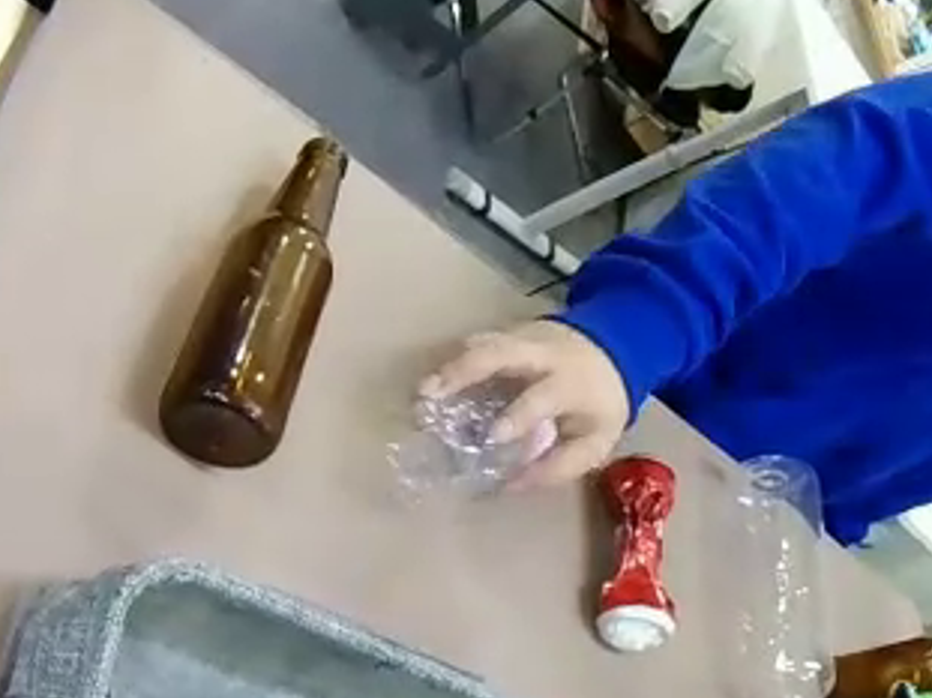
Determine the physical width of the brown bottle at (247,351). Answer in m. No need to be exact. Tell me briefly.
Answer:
In reality, the brown bottle at (247,351) is 0.05 m wide.
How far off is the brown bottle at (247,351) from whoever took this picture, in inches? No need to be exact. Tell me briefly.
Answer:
From the lens, the brown bottle at (247,351) is about 18 in away.
